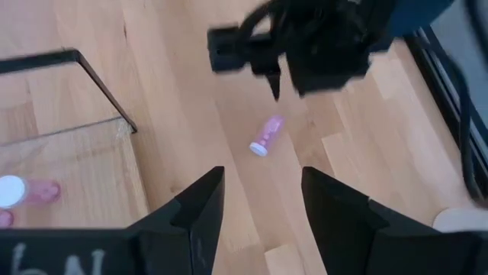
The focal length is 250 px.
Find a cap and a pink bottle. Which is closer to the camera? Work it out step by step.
Cap: pixel (12, 184), depth ≈ 21.6 cm
Pink bottle: pixel (261, 143), depth ≈ 35.8 cm
Comparison: 21.6 < 35.8
Closer to the camera: cap
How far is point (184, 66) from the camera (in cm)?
38.0
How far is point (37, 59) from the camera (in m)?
0.170
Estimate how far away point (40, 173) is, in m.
0.275
